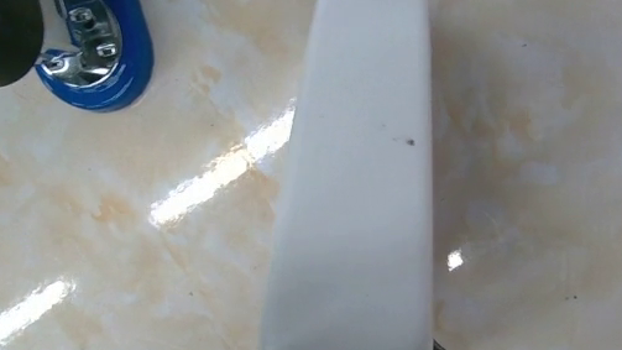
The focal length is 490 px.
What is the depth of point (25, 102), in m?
0.160
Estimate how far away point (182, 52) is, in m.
0.154
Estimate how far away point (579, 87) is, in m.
0.149
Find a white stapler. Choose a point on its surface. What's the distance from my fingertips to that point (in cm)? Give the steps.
Where the fingertips would meet: at (356, 314), depth ≈ 14.9 cm
White stapler: at (350, 197), depth ≈ 8.7 cm
Ahead = object depth − fingertip depth = 8.7 − 14.9 = -6.2 cm
Right of the fingertips ≈ 0.1 cm
Down from the fingertips ≈ -2.9 cm
Distance = √(ahead² + right² + down²) = √((-6.2)² + 0.1² + (-2.9)²) = 6.8 cm
